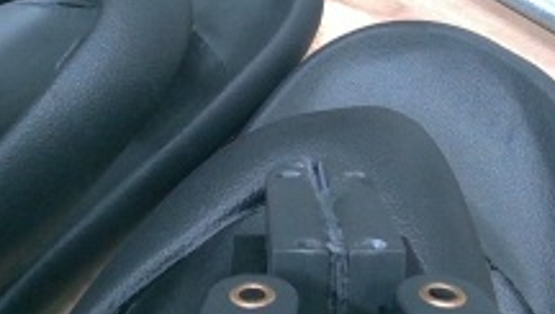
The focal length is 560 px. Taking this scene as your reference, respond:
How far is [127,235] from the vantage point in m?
0.153

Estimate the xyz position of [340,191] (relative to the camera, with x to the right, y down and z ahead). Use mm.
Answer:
(11, 6, 97)

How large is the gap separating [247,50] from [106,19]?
5.6cm

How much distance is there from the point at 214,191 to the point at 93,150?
3.3cm

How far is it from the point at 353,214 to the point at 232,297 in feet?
0.085

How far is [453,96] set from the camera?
6.61 inches

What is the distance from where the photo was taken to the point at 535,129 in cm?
15.8

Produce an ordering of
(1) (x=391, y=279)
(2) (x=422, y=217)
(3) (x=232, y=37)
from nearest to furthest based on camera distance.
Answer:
(1) (x=391, y=279) → (2) (x=422, y=217) → (3) (x=232, y=37)

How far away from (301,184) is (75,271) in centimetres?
7.8

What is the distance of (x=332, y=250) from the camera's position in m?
0.080

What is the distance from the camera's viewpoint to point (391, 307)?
74mm

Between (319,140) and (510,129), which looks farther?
(510,129)

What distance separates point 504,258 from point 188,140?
9.0 cm

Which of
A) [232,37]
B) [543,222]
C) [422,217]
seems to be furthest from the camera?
[232,37]

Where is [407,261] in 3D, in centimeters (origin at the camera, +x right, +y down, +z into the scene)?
(1.9, 1.5, 8.2)

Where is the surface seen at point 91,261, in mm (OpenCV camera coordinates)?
(-50, 28, 150)

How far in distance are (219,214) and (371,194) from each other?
0.034 m

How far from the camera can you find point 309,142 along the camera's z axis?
0.127 metres

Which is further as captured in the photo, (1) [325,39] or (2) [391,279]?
(1) [325,39]

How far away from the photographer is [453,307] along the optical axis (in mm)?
70

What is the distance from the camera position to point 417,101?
0.555ft

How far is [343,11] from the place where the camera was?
8.19 inches

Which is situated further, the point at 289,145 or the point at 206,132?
the point at 206,132
